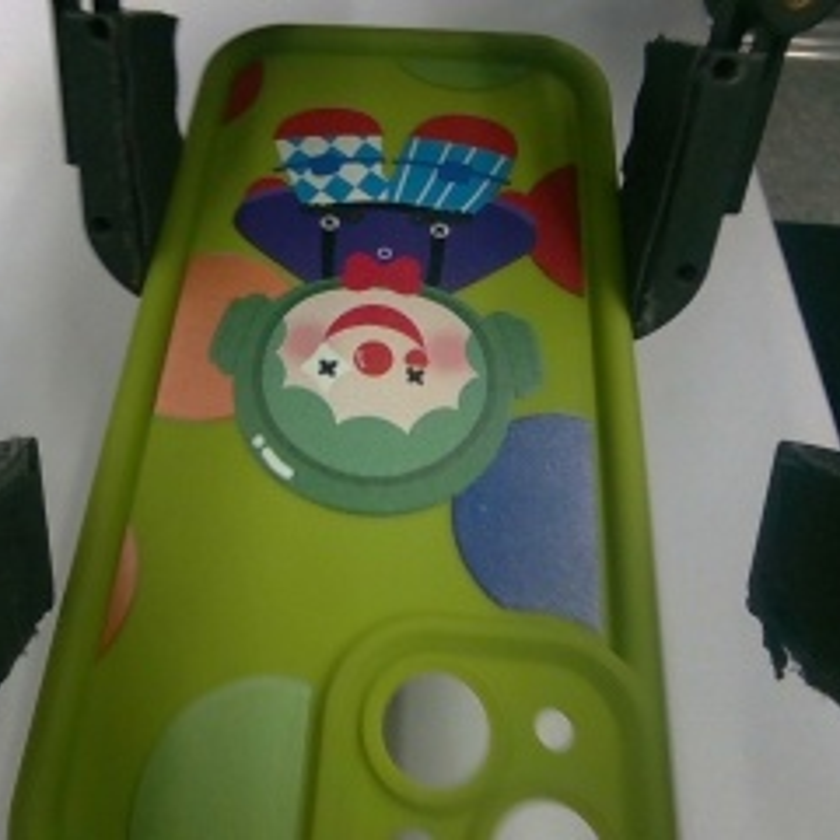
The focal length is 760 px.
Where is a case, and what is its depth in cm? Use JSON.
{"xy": [379, 526], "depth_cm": 9.7}
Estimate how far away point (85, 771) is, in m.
0.09
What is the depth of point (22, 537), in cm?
8.2
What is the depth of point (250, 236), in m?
0.12
